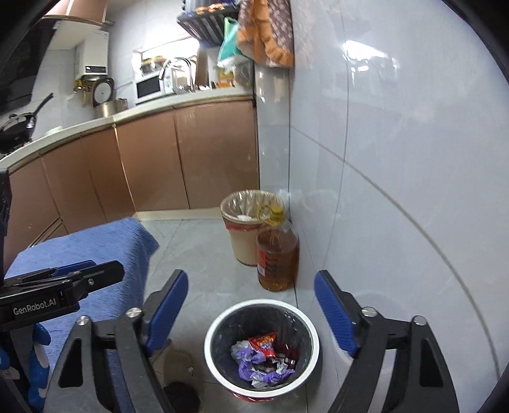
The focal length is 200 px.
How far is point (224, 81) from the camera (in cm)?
119.1
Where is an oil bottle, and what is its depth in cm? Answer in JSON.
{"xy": [276, 257], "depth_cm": 68.7}
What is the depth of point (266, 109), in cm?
74.7
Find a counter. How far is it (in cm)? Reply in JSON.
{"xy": [127, 113], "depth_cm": 88.4}
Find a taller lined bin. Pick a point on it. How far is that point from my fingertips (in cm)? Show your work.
Where the fingertips would meet: at (253, 275), depth ≈ 12.9 cm
Taller lined bin: at (245, 229), depth ≈ 77.6 cm
Ahead = object depth − fingertip depth = 77.6 − 12.9 = 64.7 cm
Right of the fingertips ≈ -2.6 cm
Down from the fingertips ≈ -0.5 cm
Distance = √(ahead² + right² + down²) = √(64.7² + (-2.6)² + (-0.5)²) = 64.8 cm
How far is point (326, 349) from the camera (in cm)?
34.1
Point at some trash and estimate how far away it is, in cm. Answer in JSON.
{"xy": [262, 362], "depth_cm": 42.2}
